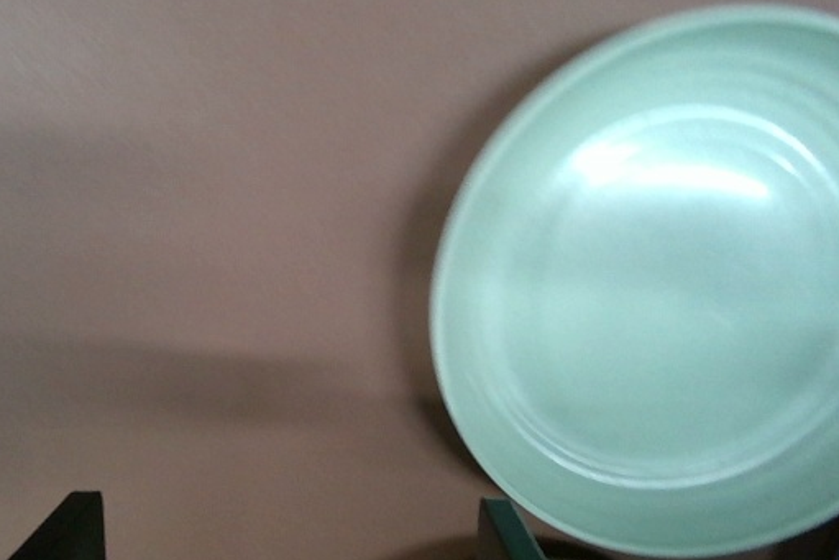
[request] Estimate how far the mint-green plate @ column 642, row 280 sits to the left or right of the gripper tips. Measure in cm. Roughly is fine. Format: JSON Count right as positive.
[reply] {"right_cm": 13}
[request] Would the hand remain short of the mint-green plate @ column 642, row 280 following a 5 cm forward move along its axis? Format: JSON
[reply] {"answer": true}
